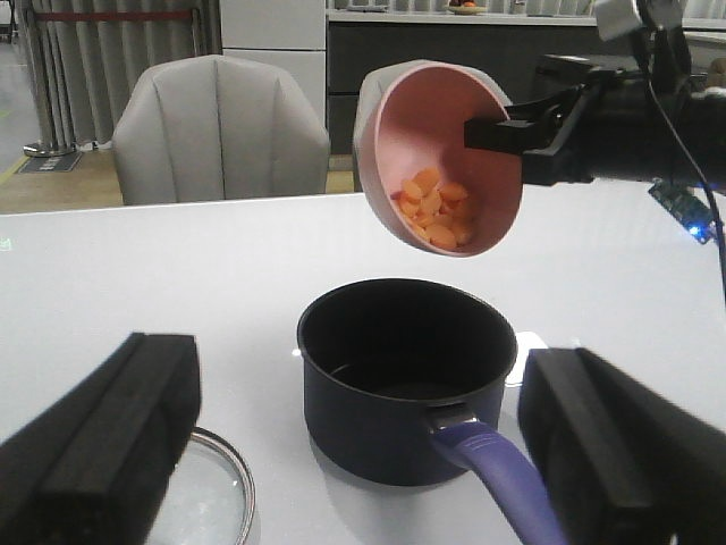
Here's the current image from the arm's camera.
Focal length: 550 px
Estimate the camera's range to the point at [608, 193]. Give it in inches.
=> 40.3
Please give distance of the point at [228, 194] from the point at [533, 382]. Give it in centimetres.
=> 134.1
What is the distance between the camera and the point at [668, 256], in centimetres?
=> 78.7
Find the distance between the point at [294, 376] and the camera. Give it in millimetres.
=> 513
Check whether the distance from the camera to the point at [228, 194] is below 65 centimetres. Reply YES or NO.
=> NO
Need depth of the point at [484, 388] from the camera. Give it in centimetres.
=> 37.4
